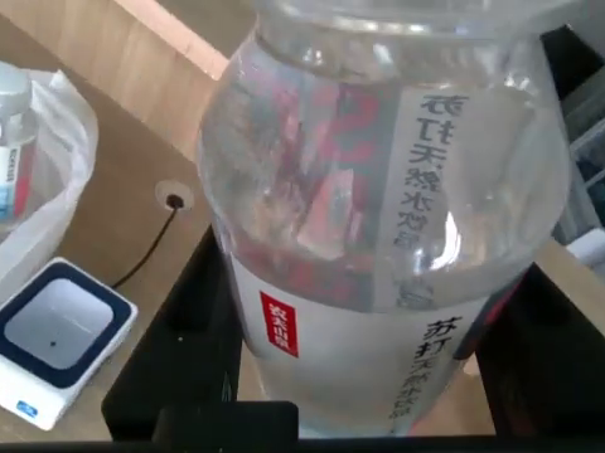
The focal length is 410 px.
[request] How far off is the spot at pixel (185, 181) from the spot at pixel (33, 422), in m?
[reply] I'd say 0.359 m.
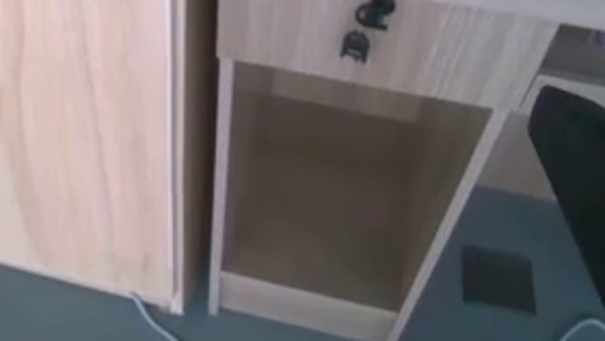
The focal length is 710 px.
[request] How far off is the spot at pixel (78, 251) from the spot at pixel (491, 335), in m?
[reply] I'd say 0.639 m.
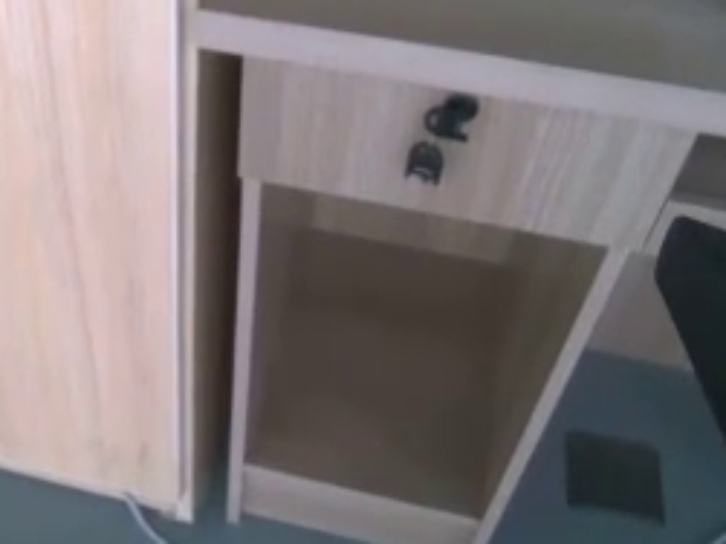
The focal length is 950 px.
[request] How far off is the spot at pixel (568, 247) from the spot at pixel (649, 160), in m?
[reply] I'd say 0.215 m.
